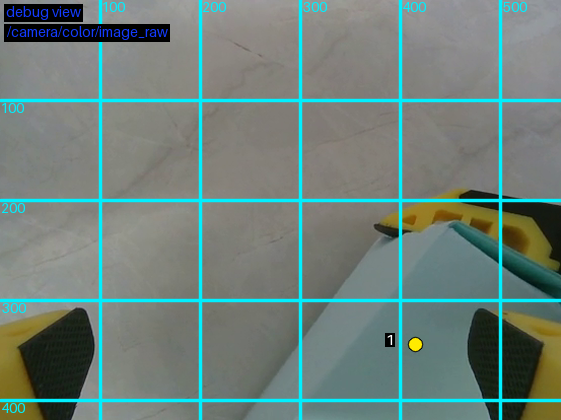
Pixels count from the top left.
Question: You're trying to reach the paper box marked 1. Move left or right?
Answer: right

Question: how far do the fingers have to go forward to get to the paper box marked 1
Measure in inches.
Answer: 0.7

